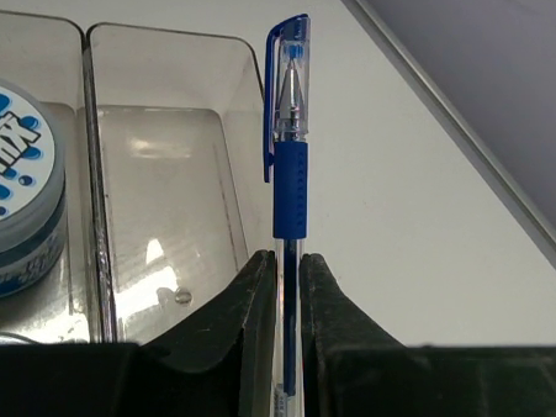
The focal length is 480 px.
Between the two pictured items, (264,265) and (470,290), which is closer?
(264,265)

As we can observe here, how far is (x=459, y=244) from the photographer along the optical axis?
31.7 centimetres

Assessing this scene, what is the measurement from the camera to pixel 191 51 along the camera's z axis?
0.24m

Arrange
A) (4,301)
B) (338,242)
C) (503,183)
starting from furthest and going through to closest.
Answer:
(503,183)
(338,242)
(4,301)

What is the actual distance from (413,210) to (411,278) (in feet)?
0.16

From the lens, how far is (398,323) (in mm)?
273

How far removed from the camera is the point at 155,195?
254 mm

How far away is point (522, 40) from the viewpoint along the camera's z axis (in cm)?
35.0

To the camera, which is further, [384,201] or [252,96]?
[384,201]

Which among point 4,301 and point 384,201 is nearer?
point 4,301

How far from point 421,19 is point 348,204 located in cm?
20.7

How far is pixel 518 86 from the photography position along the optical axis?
36.8cm

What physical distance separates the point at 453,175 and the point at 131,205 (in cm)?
22.5

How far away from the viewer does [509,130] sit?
0.39 metres

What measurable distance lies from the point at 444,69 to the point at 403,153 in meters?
0.12

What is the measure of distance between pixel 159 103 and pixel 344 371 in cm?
26.2

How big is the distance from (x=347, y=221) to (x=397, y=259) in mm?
39

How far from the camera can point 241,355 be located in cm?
7.3

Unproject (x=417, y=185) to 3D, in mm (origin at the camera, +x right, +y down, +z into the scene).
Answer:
(96, -16, 327)

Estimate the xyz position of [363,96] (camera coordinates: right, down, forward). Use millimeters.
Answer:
(62, -81, 346)

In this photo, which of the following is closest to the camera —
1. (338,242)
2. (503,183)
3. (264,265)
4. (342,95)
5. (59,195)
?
(264,265)

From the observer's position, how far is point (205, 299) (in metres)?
0.24

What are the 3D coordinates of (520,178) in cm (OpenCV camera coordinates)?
(20.7, -2.6, 39.8)
